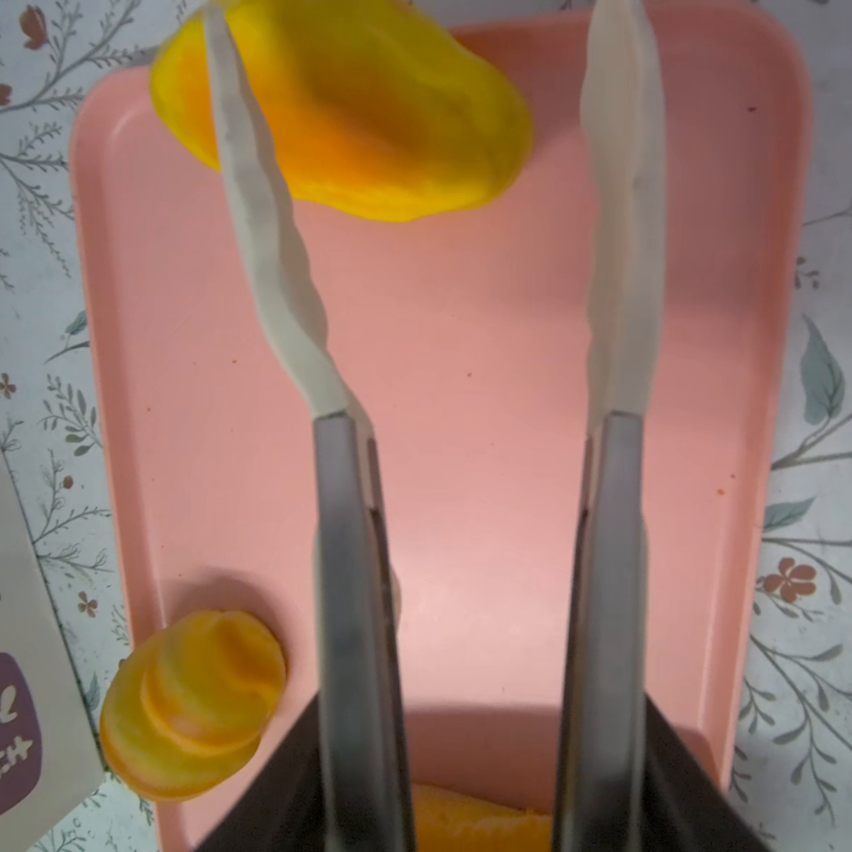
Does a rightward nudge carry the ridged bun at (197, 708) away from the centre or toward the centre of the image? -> toward the centre
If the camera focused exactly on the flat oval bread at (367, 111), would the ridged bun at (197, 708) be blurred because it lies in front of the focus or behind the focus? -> behind the focus
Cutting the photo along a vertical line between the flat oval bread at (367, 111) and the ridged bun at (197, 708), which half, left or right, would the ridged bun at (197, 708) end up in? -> left
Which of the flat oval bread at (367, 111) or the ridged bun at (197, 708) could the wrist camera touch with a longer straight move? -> the ridged bun
